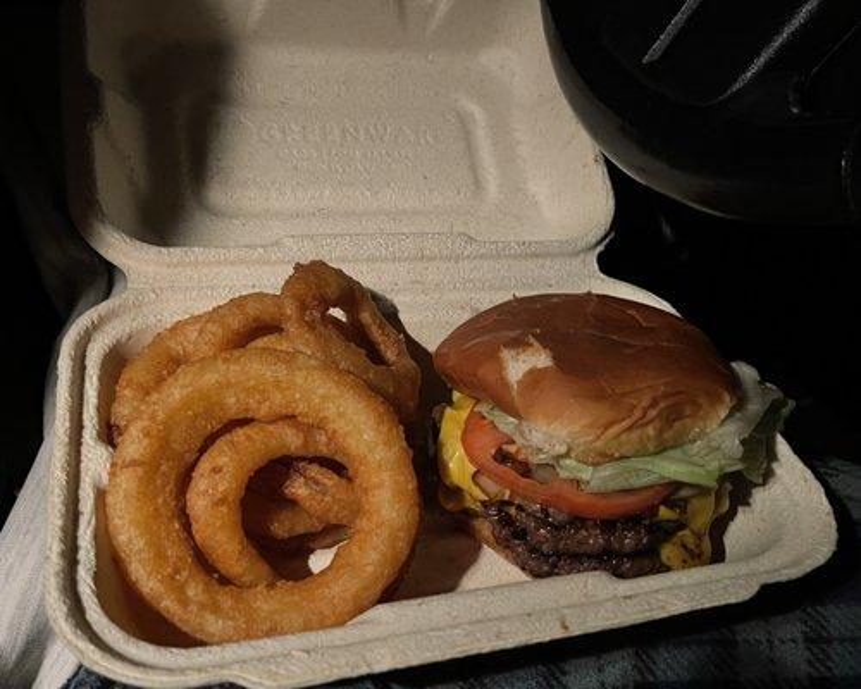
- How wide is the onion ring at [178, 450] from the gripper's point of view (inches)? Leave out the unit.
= 3.6
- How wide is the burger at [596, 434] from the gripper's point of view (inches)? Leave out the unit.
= 4.2
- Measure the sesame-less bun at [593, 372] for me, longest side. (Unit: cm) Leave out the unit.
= 9.5
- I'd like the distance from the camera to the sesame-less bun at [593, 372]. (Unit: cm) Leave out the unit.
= 40.7
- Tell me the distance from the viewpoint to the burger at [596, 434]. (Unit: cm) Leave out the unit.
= 40.3
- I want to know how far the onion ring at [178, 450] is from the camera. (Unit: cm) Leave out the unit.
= 38.8
